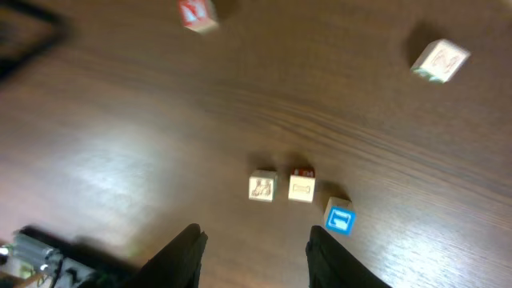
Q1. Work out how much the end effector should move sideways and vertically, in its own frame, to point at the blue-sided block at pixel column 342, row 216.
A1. right by 10.4 centimetres and down by 13.6 centimetres

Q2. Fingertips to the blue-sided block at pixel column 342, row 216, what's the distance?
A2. 24.3 centimetres

